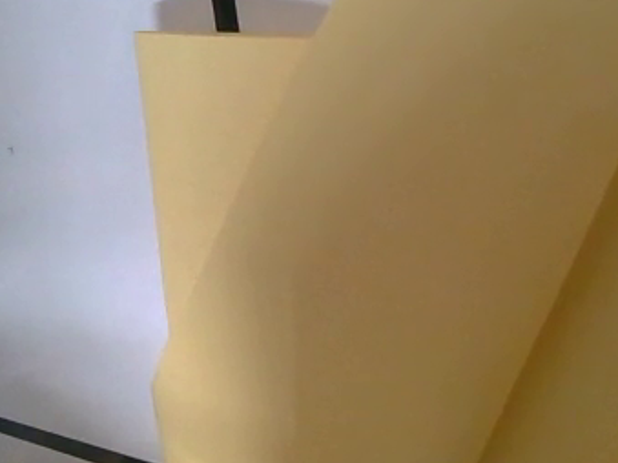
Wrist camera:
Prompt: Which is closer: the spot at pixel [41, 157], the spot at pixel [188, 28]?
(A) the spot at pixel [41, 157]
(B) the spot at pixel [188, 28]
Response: (B) the spot at pixel [188, 28]

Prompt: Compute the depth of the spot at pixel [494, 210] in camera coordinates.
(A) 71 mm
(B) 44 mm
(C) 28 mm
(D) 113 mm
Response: (A) 71 mm

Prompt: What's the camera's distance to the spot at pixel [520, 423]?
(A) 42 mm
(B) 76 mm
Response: (B) 76 mm

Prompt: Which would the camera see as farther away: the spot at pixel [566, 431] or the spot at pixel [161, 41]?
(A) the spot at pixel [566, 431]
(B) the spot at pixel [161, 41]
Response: (B) the spot at pixel [161, 41]

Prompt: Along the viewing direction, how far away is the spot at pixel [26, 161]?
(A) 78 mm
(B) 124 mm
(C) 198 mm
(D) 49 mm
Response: (B) 124 mm

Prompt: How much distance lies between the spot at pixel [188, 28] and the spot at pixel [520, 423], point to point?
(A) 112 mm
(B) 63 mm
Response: (B) 63 mm

